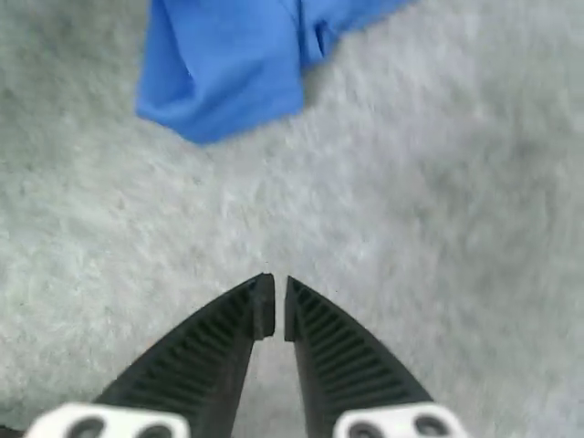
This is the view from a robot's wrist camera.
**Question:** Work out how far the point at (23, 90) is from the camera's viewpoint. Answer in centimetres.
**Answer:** 20.2 centimetres.

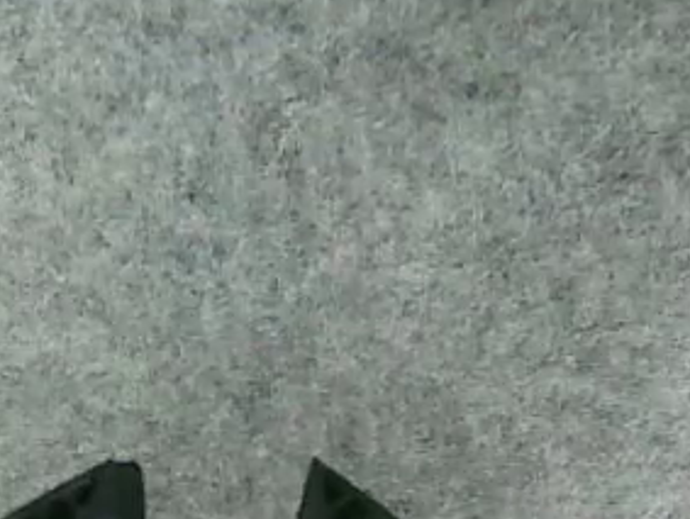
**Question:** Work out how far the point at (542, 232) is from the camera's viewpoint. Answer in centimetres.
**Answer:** 22.3 centimetres.

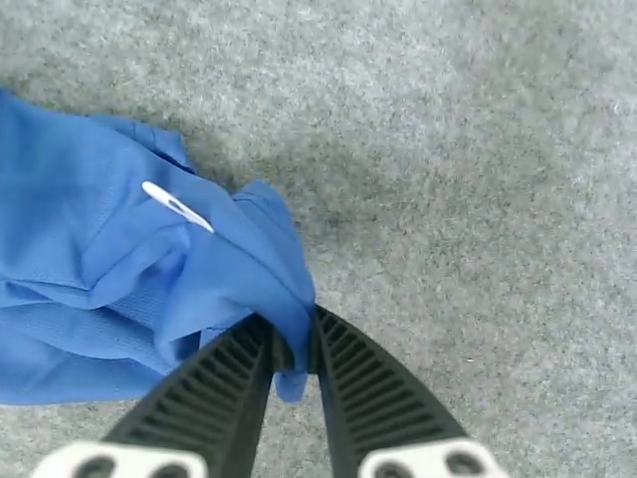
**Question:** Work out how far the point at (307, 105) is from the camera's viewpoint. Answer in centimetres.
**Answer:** 20.4 centimetres.

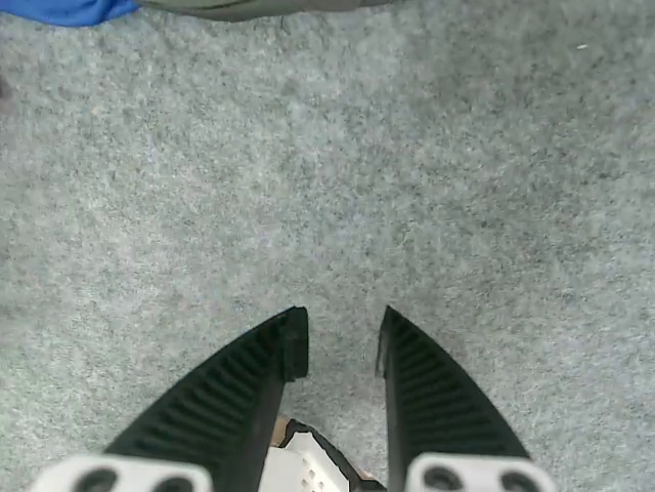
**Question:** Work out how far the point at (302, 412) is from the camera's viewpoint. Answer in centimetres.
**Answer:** 26.7 centimetres.

